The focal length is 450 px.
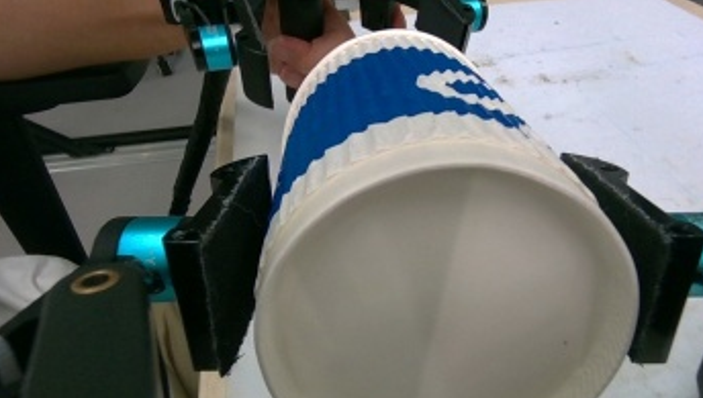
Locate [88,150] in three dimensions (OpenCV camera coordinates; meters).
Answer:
(-0.852, -0.159, 1.495)

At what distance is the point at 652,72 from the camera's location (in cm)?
39.3

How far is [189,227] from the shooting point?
76 millimetres

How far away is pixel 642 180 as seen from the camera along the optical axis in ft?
0.952

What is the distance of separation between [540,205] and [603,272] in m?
0.017

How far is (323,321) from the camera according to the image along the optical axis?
7.0cm

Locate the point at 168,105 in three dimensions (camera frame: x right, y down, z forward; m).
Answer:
(-0.689, -0.355, 1.730)

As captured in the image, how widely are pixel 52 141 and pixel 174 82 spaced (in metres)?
0.548

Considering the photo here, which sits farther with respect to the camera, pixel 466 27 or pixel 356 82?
pixel 466 27

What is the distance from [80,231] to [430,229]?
1.395 meters

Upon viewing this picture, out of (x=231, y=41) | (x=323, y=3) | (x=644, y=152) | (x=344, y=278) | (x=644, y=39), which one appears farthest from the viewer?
(x=644, y=39)

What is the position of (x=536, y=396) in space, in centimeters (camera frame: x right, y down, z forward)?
(3.4, 3.6, 7.8)

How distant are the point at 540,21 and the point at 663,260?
502 mm

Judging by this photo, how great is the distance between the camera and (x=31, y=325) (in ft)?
0.229

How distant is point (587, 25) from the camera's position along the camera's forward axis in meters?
0.478

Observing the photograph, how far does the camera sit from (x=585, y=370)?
7.4cm

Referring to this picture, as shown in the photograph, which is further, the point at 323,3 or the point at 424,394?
the point at 323,3

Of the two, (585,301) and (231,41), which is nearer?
(585,301)

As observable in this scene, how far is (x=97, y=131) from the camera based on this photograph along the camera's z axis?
1618 millimetres

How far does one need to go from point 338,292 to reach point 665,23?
1.862ft

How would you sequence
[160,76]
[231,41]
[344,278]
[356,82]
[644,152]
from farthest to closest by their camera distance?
[160,76], [644,152], [231,41], [356,82], [344,278]

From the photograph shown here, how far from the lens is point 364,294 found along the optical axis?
6.7 cm

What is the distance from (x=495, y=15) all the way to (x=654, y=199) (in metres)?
0.321
